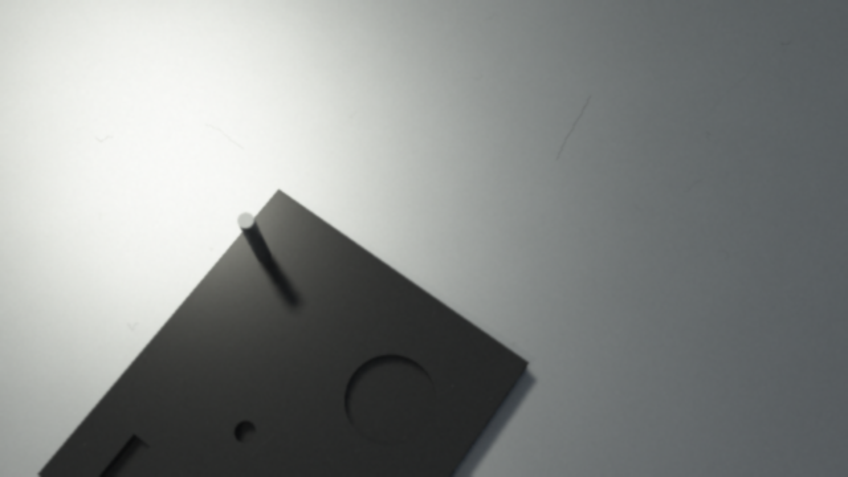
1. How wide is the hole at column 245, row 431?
0.7 cm
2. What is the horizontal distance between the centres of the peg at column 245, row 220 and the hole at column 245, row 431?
5.8 cm
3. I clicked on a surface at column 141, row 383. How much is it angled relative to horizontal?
0°
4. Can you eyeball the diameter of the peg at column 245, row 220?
0.5 cm
